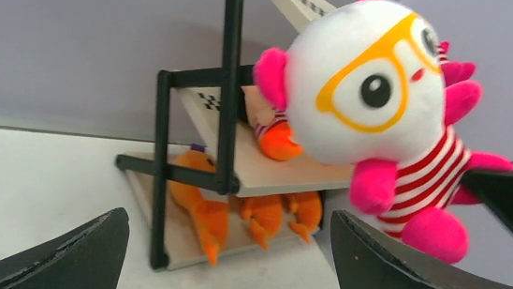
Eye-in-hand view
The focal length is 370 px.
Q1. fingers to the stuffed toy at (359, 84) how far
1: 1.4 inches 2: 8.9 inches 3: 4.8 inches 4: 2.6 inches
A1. 3

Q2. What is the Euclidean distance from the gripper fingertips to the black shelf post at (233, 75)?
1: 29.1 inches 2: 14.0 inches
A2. 2

